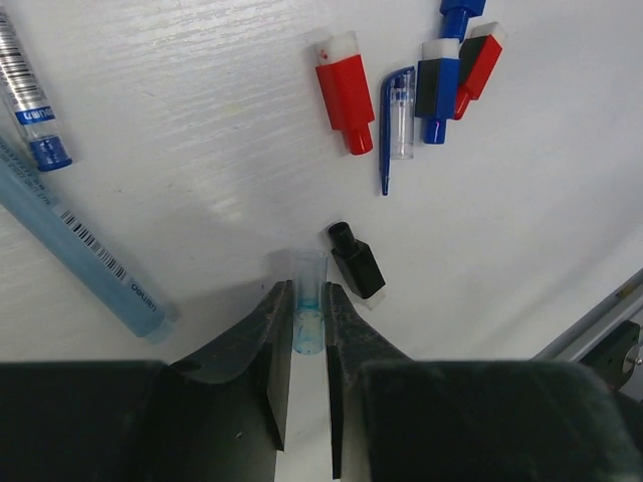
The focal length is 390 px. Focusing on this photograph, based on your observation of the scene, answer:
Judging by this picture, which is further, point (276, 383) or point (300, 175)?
point (300, 175)

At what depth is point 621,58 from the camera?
0.763ft

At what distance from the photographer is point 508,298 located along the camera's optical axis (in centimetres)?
24.5

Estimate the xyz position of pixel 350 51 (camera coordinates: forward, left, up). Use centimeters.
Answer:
(13.2, -0.9, 6.6)

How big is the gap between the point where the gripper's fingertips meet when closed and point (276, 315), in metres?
0.045

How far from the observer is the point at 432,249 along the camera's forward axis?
196 mm

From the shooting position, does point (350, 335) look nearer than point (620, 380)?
Yes

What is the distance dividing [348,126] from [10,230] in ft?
0.354

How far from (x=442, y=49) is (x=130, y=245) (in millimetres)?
134

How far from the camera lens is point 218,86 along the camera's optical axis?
4.84 inches

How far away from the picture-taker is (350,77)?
0.134 metres

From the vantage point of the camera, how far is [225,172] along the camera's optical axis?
0.132 m

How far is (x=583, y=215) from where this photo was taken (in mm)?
263

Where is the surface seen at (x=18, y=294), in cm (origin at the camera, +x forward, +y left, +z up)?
(11.2, 8.8, -1.4)

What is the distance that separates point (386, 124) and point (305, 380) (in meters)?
0.116

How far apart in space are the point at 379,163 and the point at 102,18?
105 mm

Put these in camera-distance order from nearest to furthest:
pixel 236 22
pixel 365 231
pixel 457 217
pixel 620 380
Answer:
pixel 236 22 → pixel 365 231 → pixel 457 217 → pixel 620 380

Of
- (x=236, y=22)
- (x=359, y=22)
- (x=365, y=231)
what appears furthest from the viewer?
(x=365, y=231)

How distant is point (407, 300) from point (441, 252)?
0.099ft

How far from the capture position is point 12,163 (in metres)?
0.097

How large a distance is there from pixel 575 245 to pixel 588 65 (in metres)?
0.116

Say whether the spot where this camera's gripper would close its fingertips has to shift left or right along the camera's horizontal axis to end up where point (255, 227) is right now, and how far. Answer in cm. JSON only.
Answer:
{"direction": "left", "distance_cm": 1.9}

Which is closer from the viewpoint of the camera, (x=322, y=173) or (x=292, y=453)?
(x=322, y=173)

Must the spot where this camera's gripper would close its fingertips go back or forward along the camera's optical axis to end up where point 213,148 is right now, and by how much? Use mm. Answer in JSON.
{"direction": "back", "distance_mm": 22}

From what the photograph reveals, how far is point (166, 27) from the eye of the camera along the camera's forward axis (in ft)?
0.365

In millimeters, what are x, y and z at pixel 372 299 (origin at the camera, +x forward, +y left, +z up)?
(173, -21, -23)

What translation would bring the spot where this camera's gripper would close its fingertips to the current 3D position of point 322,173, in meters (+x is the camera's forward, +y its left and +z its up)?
(0.001, -0.005, 0.044)
